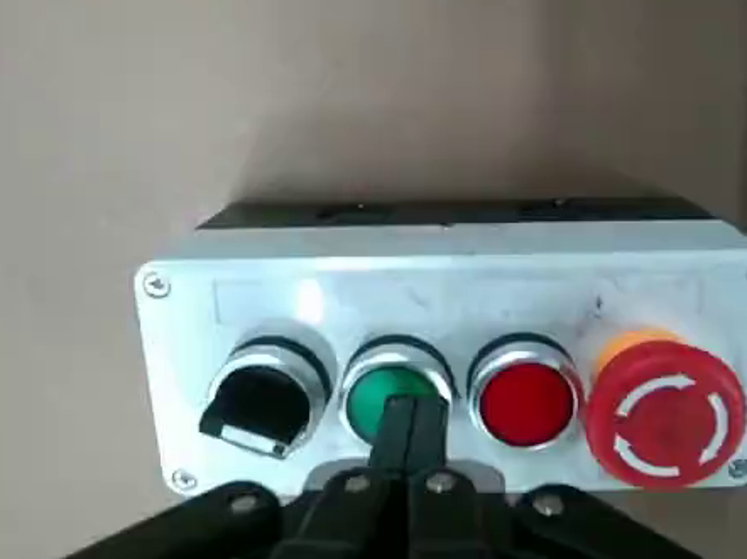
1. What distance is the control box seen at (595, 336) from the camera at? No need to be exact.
Looks like 17 cm.
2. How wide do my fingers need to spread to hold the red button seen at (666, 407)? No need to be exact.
Looks like 4 cm.
